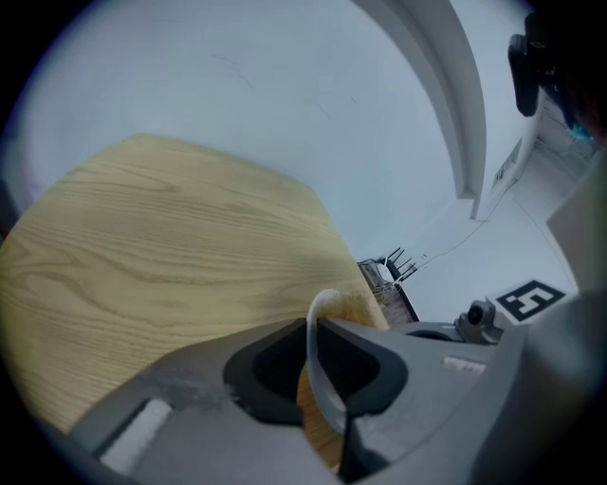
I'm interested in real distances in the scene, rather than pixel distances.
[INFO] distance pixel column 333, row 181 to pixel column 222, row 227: 47 centimeters
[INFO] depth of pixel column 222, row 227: 17 centimeters
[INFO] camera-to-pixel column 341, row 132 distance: 38 centimeters
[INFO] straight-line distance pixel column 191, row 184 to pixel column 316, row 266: 25 centimeters
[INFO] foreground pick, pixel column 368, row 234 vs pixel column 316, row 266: pixel column 316, row 266
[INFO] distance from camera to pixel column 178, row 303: 9 centimeters
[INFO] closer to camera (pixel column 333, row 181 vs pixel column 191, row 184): pixel column 191, row 184
